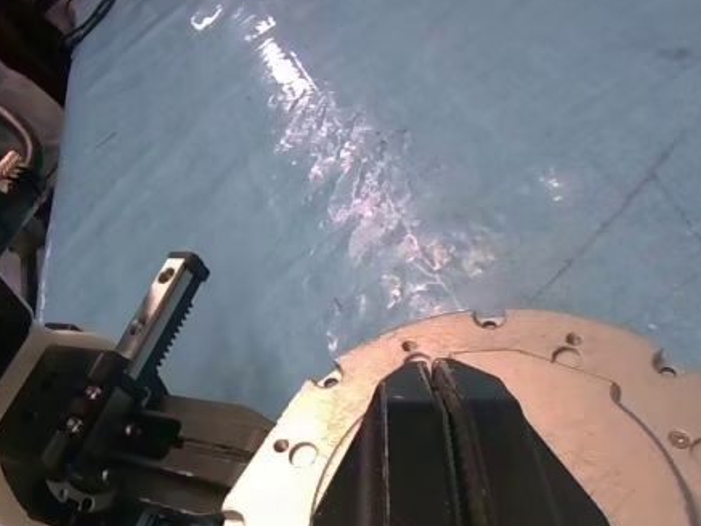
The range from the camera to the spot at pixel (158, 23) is 59.2 centimetres.
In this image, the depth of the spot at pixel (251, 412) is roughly 18.0 centimetres.
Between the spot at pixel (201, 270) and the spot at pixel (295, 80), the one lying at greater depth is the spot at pixel (295, 80).
